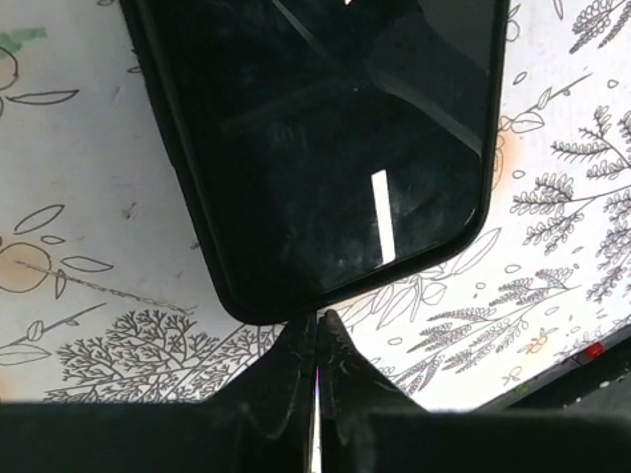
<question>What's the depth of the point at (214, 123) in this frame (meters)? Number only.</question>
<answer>0.112</answer>
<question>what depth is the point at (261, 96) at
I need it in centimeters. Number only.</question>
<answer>11.2</answer>
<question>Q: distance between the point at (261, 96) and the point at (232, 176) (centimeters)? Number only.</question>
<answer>2.0</answer>
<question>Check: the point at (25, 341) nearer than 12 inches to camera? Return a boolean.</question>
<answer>true</answer>
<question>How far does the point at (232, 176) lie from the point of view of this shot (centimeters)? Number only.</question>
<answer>12.1</answer>
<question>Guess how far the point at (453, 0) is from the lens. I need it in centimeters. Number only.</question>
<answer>11.6</answer>
